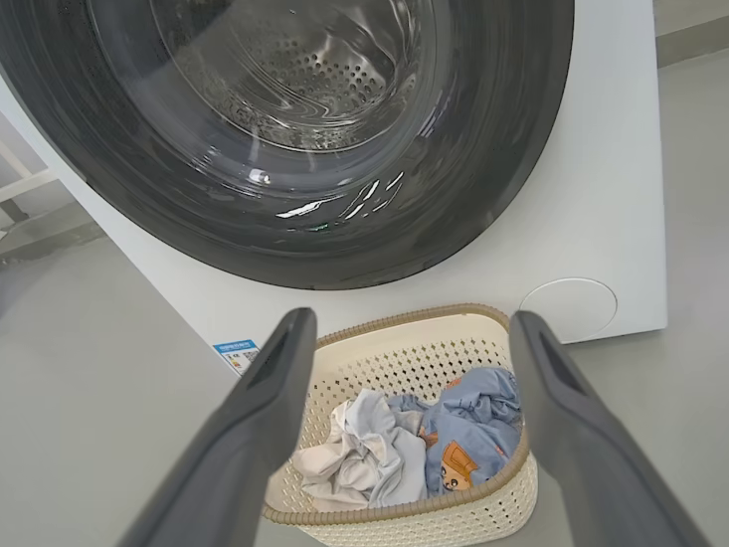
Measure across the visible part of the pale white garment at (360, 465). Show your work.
True size: about 12.2 cm
Endpoints: (313, 498), (411, 431)
Apparent size = sqrt((411 - 313)^2 + (498 - 431)^2) = 119 px
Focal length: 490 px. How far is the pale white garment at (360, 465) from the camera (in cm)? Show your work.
Distance from the camera = focal length * true size / apparent size = 490 * 12.2 / 119 = 50.2 cm
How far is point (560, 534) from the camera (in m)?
0.44
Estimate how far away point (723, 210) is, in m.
0.69
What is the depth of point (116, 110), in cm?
45.0
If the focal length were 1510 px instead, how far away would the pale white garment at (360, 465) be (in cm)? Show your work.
Distance from the camera = focal length * true size / apparent size = 1510 * 12.2 / 119 = 154.8 cm
